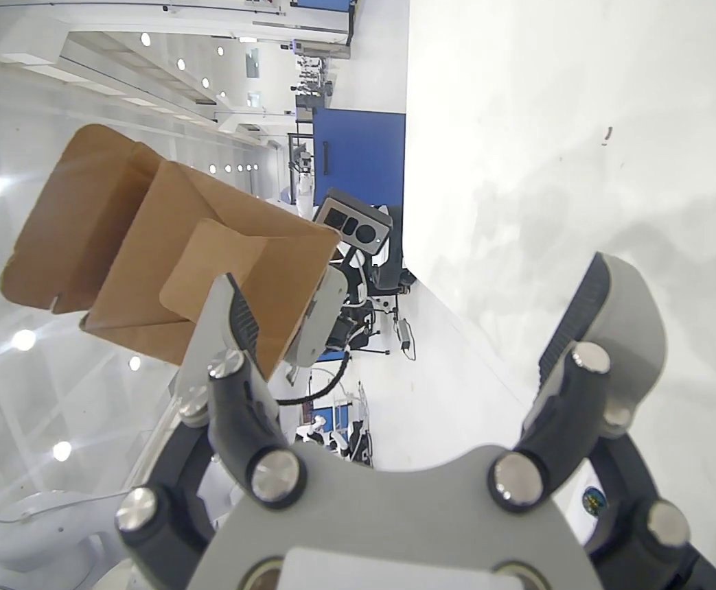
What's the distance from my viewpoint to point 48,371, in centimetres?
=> 441.7
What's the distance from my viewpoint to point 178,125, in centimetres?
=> 625.8
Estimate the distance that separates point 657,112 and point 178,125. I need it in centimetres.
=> 775.5
